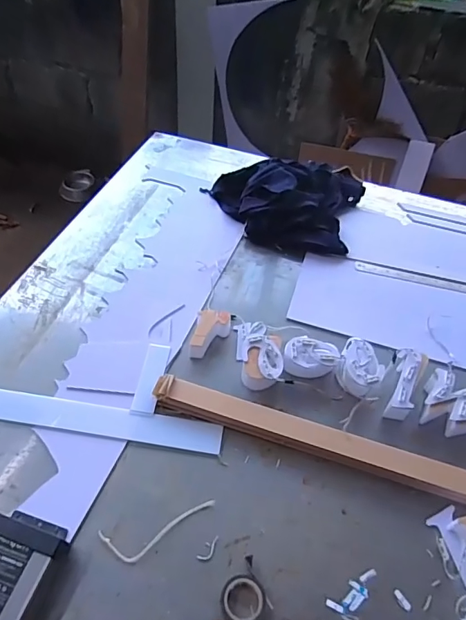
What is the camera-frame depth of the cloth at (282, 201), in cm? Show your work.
Edge pixels: (200, 188), (346, 209)
True size parallel to the image plane ≈ 35.4 cm
Size in pixels = √((346 − 200)² + (209 − 188)²) = 148 px
Focal length ≈ 460 px
Depth = focal length × true size / size in pixels = 460 × 35.4 / 148 = 110.0 cm
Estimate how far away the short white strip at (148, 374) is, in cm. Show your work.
Edge pixels: (160, 345), (141, 413)
True size parallel to the image plane ≈ 12.3 cm
Size in pixels = √((160 − 141)² + (413 − 345)²) = 71 px
Depth = focal length × true size / size in pixels = 460 × 12.3 / 71 = 79.7 cm
